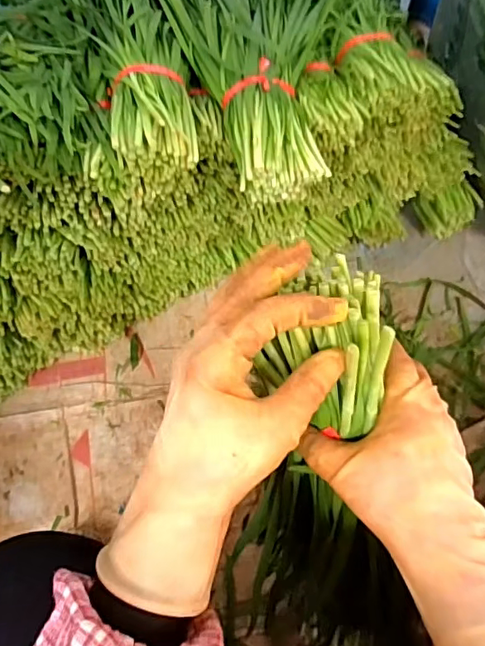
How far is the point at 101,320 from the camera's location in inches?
30.97

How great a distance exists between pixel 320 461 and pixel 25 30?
66.1 centimetres

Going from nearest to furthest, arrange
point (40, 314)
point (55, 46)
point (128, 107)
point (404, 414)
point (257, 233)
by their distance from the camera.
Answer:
point (404, 414) < point (128, 107) < point (55, 46) < point (40, 314) < point (257, 233)

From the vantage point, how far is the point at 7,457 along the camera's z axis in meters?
0.786

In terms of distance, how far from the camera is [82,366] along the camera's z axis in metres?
0.845

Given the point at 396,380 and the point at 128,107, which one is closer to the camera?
the point at 396,380

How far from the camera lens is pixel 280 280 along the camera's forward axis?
0.313 meters

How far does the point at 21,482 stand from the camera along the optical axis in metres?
0.775

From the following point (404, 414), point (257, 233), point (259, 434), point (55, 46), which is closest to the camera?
point (259, 434)

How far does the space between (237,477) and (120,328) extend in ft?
1.949

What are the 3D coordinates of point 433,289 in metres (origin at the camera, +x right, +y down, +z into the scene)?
(0.317, -0.057, 0.871)

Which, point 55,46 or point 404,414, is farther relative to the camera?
point 55,46

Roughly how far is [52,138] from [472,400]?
0.689 metres

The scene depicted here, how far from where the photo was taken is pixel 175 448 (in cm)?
28.1

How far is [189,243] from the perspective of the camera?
2.551 ft

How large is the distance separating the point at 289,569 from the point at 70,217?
56.0cm

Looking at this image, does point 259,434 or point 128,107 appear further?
point 128,107

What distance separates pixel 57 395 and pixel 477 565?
26.85 inches

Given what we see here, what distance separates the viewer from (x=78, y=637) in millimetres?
246

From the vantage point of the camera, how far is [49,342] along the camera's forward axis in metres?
0.771

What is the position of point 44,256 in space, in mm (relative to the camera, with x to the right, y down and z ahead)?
(-260, -87, 669)

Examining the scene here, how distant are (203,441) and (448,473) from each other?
143 millimetres

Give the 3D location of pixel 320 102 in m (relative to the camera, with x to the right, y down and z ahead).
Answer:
(0.100, -0.282, 0.654)
